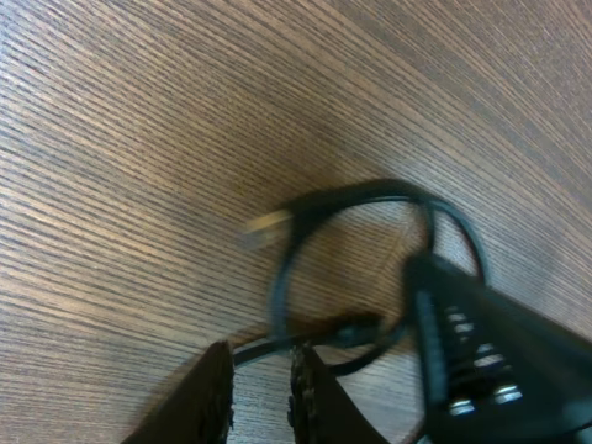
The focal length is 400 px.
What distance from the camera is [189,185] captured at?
0.452 feet

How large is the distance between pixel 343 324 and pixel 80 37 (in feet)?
0.508

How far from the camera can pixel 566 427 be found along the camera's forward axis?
0.419 feet

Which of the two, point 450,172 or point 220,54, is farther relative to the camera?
point 450,172

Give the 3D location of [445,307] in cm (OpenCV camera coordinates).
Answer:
(6.3, 3.6, 17.3)

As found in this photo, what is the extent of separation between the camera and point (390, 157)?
0.566ft

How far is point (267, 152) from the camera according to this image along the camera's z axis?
0.147 meters

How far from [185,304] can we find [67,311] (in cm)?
4.1

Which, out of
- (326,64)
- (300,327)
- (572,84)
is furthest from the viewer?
(572,84)

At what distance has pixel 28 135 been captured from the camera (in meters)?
0.112

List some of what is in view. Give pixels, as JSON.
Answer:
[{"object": "cable", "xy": [334, 332]}]

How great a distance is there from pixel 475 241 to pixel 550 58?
0.305ft

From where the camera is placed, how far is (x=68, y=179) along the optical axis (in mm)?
120

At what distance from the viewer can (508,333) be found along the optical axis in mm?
146

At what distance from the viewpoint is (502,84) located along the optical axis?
188 millimetres

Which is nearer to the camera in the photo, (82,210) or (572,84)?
(82,210)

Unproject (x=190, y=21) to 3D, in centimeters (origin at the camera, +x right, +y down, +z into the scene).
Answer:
(-3.3, -6.3, 12.3)

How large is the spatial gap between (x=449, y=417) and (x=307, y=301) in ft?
0.236
